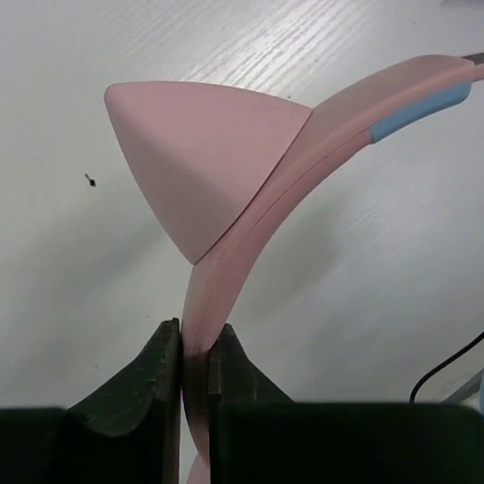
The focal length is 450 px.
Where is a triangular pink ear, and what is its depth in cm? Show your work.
Location: (201, 144)
Edge pixels: (116, 85), (256, 190)
Size in the image = sqrt((256 - 116)**2 + (190 - 85)**2) = 175 px
True size ~ 4.4 cm
Depth = focal length * true size / size in the image = 450 * 4.4 / 175 = 11.3 cm
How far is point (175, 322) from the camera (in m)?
0.149
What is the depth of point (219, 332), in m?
0.119
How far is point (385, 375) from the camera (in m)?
0.351
